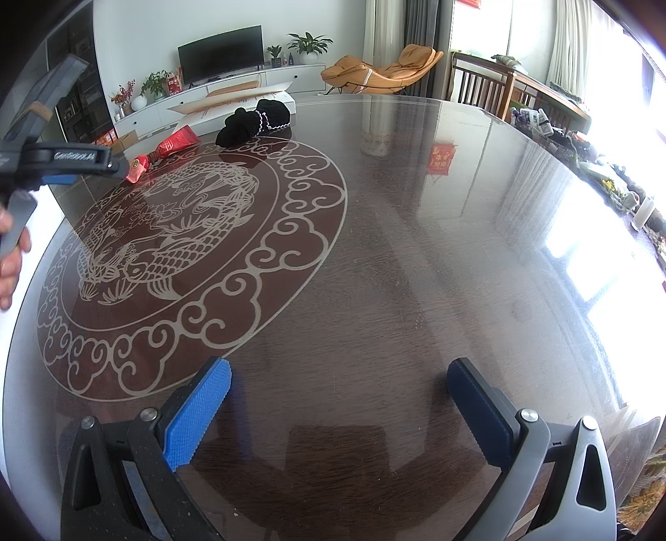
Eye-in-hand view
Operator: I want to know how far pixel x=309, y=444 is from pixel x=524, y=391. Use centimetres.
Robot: 11.4 cm
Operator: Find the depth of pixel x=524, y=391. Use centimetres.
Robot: 10.2 cm
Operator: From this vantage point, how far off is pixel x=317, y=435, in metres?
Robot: 0.097 m
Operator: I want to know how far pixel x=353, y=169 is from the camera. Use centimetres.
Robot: 22.2 cm
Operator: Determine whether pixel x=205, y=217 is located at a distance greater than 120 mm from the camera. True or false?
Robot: True
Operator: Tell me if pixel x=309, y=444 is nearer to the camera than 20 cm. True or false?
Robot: True
